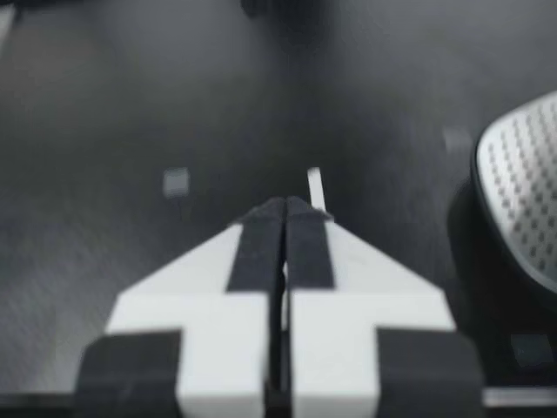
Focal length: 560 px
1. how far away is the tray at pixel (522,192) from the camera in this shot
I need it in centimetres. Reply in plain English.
Measured from the camera, the tray at pixel (522,192) is 33.2 centimetres away.
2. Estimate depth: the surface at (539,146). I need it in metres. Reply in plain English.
The distance between the lens and the surface at (539,146) is 0.351 metres.
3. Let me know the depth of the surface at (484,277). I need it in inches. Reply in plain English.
The camera is separated from the surface at (484,277) by 13.2 inches.
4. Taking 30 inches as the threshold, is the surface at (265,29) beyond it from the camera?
Nope
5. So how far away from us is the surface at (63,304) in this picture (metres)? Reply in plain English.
From the viewpoint of this photo, the surface at (63,304) is 0.371 metres away.
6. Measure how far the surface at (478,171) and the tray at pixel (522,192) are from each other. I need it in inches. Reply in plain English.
The distance from the surface at (478,171) to the tray at pixel (522,192) is 1.1 inches.
